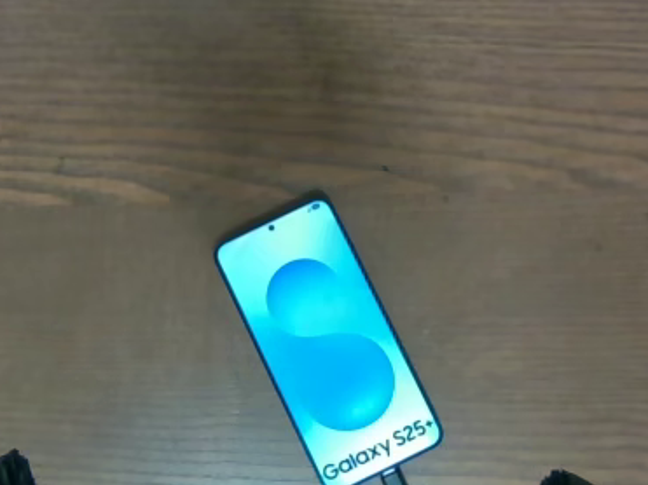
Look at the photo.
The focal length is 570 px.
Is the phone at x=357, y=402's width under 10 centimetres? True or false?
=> true
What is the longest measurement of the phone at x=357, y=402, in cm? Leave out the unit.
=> 15.8
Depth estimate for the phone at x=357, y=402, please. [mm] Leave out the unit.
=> 321
